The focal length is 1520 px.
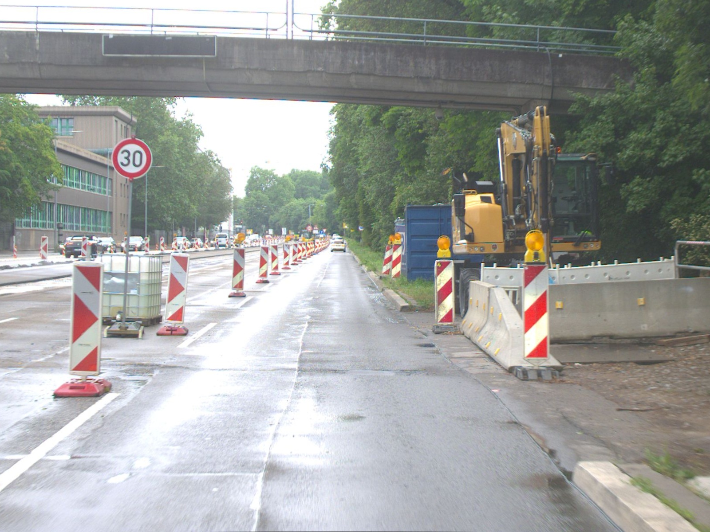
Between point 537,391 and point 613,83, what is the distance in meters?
19.3

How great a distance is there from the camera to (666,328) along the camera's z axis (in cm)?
2141

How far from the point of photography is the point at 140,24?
3335cm

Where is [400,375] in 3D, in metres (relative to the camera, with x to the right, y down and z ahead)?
(0.50, 1.20, 16.71)

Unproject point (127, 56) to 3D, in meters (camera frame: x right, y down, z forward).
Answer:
(-4.90, -4.49, 32.62)

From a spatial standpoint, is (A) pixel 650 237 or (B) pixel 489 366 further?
(A) pixel 650 237

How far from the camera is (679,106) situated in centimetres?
3160

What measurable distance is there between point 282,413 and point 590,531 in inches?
213

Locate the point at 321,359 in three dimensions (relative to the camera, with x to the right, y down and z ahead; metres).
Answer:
(-0.41, 1.14, 18.70)

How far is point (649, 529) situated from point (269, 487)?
253 centimetres

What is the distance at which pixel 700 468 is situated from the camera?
394 inches

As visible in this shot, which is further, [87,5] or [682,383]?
[87,5]

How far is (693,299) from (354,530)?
566 inches

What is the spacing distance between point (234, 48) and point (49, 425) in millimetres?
22000

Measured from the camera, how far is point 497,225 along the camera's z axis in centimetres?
2920

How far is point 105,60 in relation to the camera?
3300cm

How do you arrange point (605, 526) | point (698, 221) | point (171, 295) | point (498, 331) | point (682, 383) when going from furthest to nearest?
point (698, 221) → point (171, 295) → point (498, 331) → point (682, 383) → point (605, 526)

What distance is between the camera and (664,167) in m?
34.2

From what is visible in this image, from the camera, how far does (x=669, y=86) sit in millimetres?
31911

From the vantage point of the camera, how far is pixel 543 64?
33265mm

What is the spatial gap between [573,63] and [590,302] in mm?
12653

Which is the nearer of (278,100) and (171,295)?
(171,295)

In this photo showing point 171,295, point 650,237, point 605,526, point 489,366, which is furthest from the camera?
point 650,237
